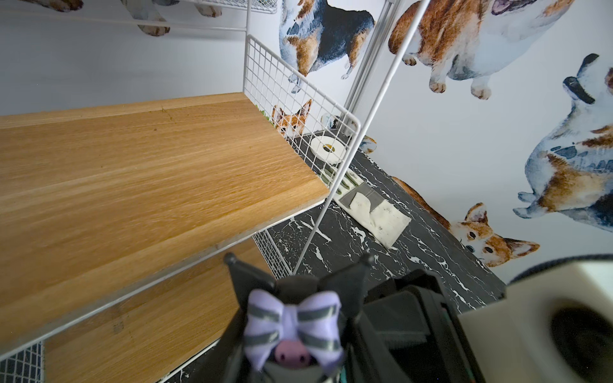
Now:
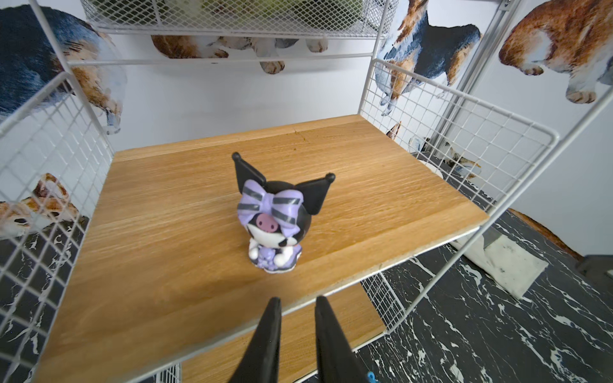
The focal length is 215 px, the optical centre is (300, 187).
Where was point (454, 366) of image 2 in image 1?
hidden
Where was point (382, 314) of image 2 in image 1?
hidden
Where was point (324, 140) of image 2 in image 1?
[194, 119]
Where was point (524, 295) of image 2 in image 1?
[393, 245]
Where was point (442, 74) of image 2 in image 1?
[345, 56]
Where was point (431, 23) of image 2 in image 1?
[330, 3]
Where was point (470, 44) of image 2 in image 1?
[366, 30]
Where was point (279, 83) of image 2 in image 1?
[167, 47]
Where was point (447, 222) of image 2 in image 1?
[292, 199]
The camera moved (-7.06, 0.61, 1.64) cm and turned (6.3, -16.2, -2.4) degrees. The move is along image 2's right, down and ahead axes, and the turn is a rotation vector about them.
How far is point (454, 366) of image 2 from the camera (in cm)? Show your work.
Match in image 1: hidden, so can't triangulate
Depth by eye ~ 31.6 cm
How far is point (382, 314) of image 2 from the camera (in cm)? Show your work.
Match in image 1: hidden, so can't triangulate
Depth by eye ~ 35.5 cm
